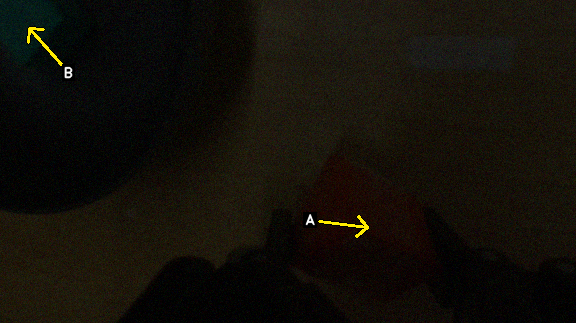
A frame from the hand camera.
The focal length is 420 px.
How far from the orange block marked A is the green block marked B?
6.5 inches

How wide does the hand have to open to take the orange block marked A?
2.0 inches

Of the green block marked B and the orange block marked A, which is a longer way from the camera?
the green block

